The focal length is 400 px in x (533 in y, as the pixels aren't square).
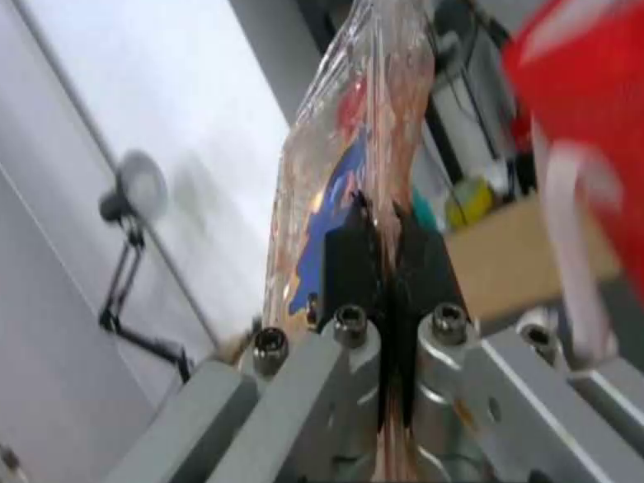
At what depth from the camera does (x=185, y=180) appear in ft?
3.415

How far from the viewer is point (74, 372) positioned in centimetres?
124.0

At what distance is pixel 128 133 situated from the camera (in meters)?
1.059

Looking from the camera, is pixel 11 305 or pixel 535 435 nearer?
pixel 535 435

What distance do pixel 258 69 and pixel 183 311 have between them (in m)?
0.610

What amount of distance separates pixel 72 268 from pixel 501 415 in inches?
58.57

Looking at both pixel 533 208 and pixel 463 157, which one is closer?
pixel 533 208

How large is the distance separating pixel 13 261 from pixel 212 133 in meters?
0.720

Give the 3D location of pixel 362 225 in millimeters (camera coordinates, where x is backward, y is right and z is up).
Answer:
(-128, 13, 4)

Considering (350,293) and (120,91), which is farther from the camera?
(120,91)

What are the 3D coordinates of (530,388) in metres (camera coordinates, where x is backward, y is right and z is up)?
(-0.071, 0.038, -0.020)

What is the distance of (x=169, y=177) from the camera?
1.060 meters

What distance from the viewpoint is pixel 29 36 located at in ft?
3.420

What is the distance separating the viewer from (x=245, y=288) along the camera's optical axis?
3.608 ft

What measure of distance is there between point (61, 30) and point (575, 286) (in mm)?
1206

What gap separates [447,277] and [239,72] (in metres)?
0.820

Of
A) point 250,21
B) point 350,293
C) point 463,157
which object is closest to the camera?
point 350,293

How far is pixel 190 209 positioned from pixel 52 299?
52.9 centimetres

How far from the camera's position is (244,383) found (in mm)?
82

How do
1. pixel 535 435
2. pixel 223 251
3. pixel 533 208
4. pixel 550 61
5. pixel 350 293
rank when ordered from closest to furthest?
1. pixel 535 435
2. pixel 350 293
3. pixel 550 61
4. pixel 533 208
5. pixel 223 251

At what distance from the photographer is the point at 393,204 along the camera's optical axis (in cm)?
13.4

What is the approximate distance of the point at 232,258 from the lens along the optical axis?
3.530 ft

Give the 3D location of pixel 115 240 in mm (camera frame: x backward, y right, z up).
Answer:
(-1188, -601, 4)
